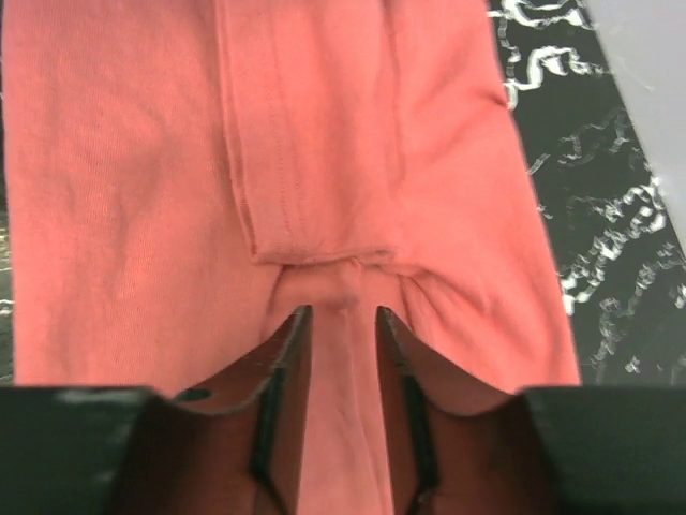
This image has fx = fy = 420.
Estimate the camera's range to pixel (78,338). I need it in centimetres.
Maybe 13.6 centimetres.
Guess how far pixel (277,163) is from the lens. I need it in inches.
Close to 6.4 inches.
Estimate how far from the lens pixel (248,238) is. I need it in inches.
About 6.3 inches.
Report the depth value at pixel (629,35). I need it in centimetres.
That's 32.9 centimetres.
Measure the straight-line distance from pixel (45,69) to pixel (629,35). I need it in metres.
They're about 0.394 metres apart.
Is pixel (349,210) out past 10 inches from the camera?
no
